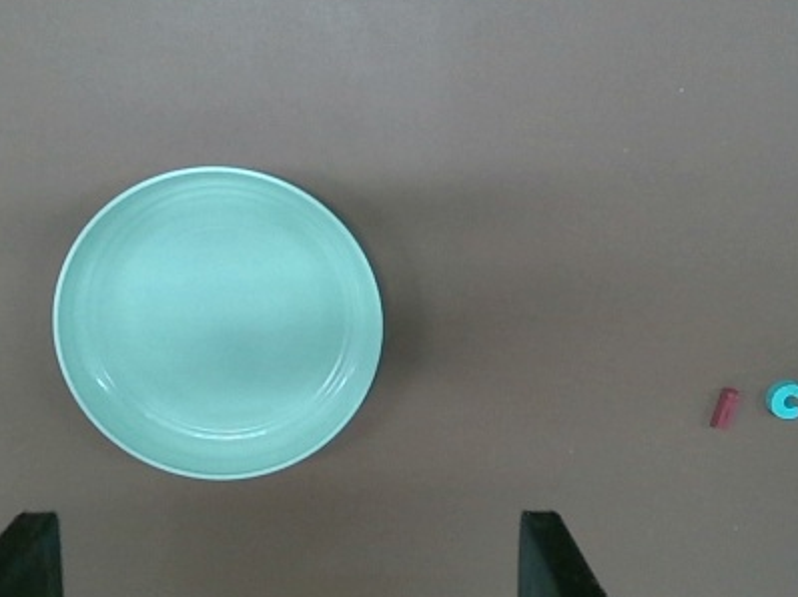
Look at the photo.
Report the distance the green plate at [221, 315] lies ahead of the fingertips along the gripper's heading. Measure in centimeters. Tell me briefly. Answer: Approximately 32.4 centimetres.
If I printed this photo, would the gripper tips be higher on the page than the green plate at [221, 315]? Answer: No.
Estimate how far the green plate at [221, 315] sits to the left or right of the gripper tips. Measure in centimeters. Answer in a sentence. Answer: I'd say 6.5 centimetres to the left.
